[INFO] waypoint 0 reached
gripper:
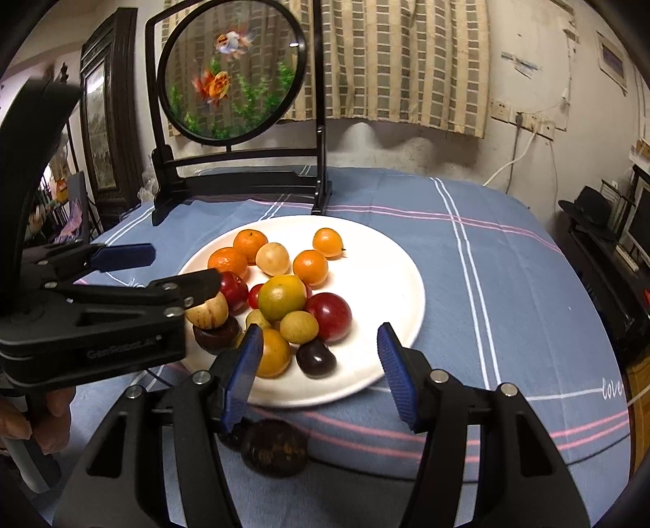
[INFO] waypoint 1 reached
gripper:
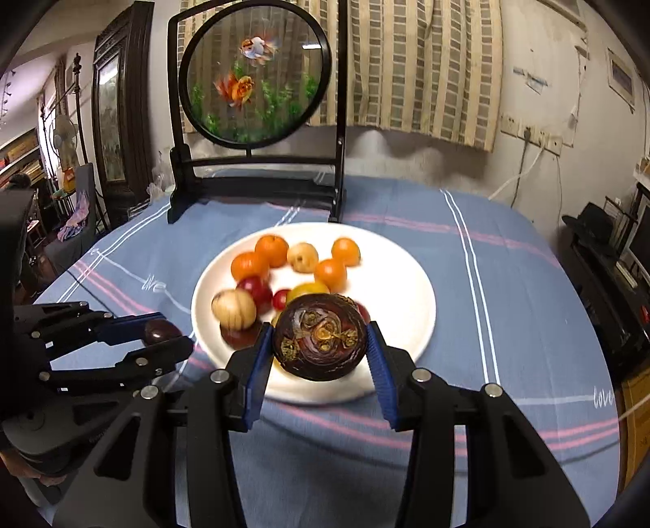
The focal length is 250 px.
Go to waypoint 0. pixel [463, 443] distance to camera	45 millimetres
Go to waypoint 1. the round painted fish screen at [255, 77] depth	326 millimetres
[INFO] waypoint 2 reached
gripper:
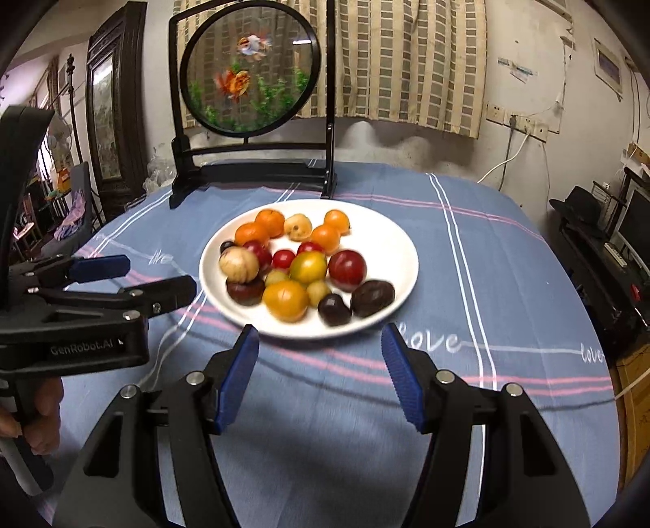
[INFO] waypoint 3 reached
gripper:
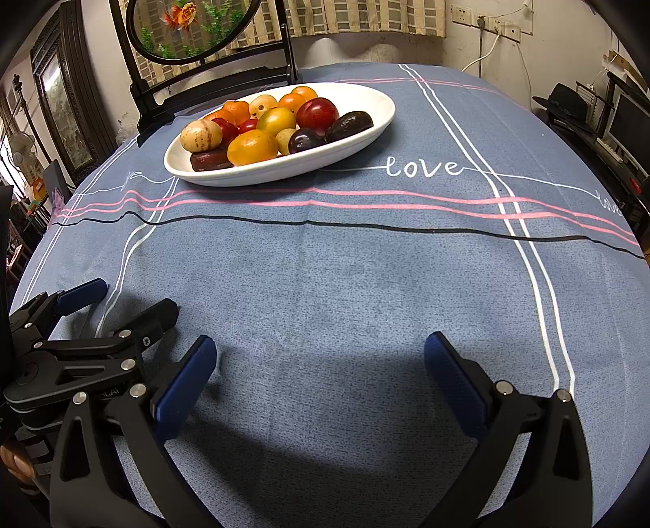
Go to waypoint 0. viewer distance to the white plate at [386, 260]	276 millimetres
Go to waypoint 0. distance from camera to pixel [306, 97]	735 millimetres
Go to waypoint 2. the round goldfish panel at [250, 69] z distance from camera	345 millimetres
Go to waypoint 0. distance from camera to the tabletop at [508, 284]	242 millimetres
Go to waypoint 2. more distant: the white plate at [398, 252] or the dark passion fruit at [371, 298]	the white plate
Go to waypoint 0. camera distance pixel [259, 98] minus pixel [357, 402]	162 millimetres
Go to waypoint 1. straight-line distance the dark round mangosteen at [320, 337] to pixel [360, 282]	201 millimetres
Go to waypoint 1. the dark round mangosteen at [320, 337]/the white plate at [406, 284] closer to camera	the dark round mangosteen
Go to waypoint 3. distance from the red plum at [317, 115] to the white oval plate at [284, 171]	78 millimetres
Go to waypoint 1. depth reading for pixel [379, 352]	92 millimetres
